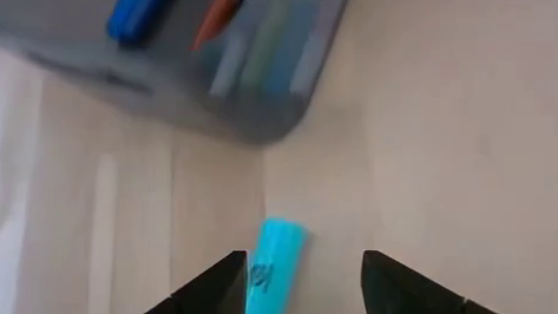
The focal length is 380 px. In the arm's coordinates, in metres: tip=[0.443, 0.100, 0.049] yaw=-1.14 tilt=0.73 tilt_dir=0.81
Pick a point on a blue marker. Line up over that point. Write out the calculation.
Blue marker: at (276, 257)
Going straight down, the gripper lands at: (336, 283)
Gap right in the picture ≈ -0.019 m
Gap up in the picture ≈ 0.009 m
Picture right, in the arm's axes = (cos(yaw), sin(yaw)) = (cos(-1.14), sin(-1.14)) = (0.418, -0.909)
Picture up, in the arm's axes = (-sin(yaw), cos(yaw)) = (0.909, 0.418)
Move = gap right × picture right + gap up × picture up = -0.019 × (0.418, -0.909) + 0.009 × (0.909, 0.418) = (0.000, 0.021) m
New position = tip + move = (0.443, 0.100) + (0.000, 0.021) = (0.443, 0.121) m
Length of the move = √(0.000² + 0.021²) = 0.021 m
Lined up before the move (within 0.02 m)? 0.021 ≥ 0.02, so no
